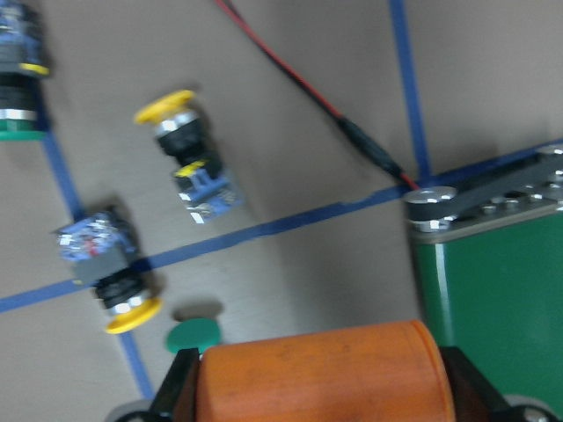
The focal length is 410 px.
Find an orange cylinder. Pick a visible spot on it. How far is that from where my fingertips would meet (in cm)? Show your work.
Where the fingertips would meet: pixel (315, 358), depth ≈ 16.0 cm
Orange cylinder: pixel (374, 373), depth ≈ 13.4 cm
Ahead = object depth - fingertip depth = 13.4 - 16.0 = -2.6 cm
Right of the fingertips ≈ 1.7 cm
Down from the fingertips ≈ -0.5 cm
Straight-line distance = sqrt(ahead^2 + right^2 + down^2) = sqrt((-2.6)^2 + 1.7^2 + (-0.5)^2) = 3.1 cm
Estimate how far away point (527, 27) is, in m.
0.282
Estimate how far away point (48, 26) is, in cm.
25.0
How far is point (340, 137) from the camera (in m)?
0.284
